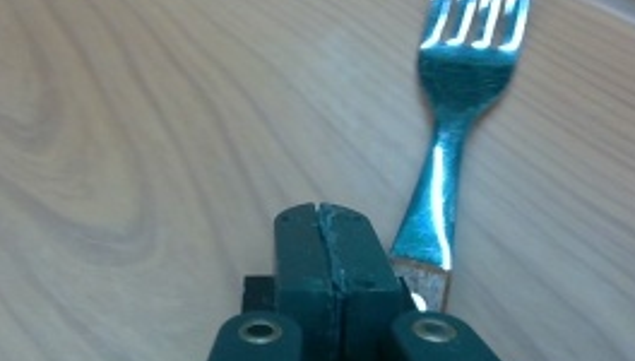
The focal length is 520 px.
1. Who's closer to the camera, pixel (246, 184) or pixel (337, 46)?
Pixel (246, 184) is closer.
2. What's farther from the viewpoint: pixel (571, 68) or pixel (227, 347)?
Pixel (571, 68) lies farther out.
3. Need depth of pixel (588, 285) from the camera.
11 centimeters from the camera.
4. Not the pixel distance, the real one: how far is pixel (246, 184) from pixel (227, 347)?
Somewhere around 7 centimeters.
